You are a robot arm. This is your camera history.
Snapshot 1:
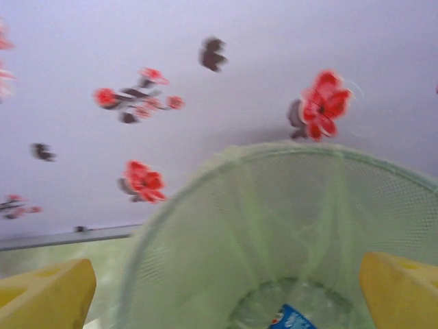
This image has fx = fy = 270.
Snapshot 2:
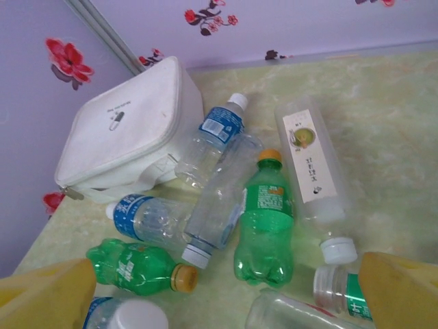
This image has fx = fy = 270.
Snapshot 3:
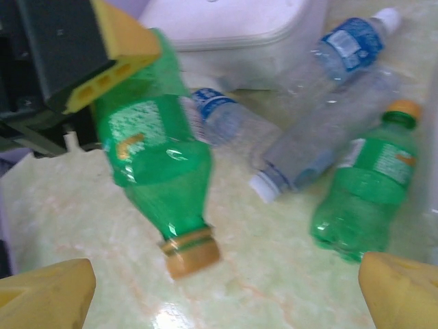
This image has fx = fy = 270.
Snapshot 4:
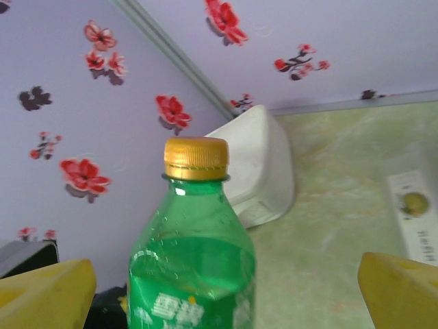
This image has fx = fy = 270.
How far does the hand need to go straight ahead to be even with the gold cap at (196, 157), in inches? 1.6
